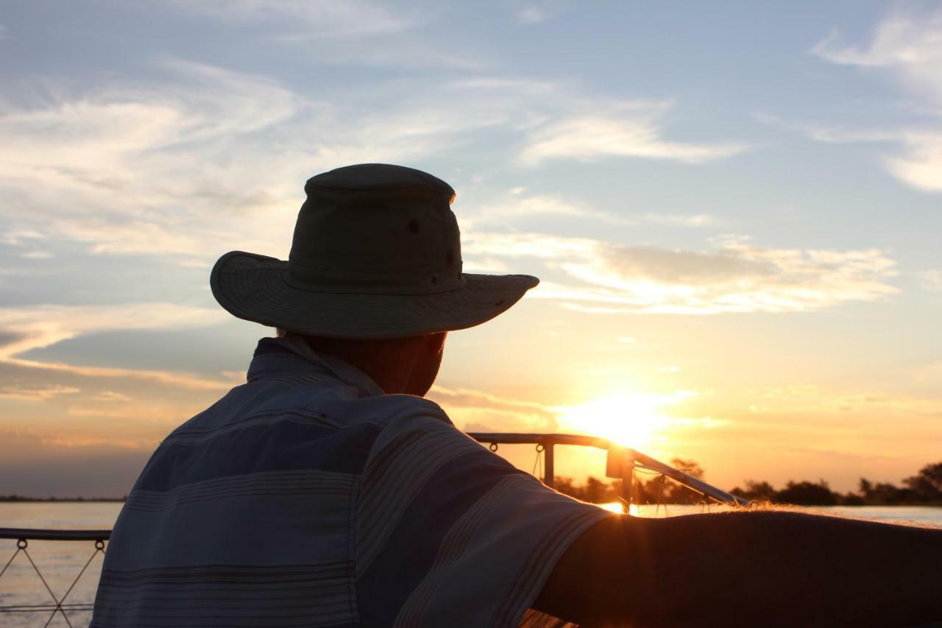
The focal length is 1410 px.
### In the actual world, the striped polo shirt at <329, 514> is how far from the hat crown at <377, 232>?
About 0.43 m

### How far is the hat brim from me, looking through this camera?
About 1.52 m

### From where this photo was taken, how far away is the striped polo shirt?
About 1.23 m

### What's the distance between the shirt collar at <305, 363> and the spot at <854, 534>?
About 0.63 m

### What's the z-distance of the hat crown from the camera?
About 1.57 m

### What's the as-the-crow-flies distance from the hat brim at <356, 311> to the wide-brim hat at <369, 263>?
About 0.07 m

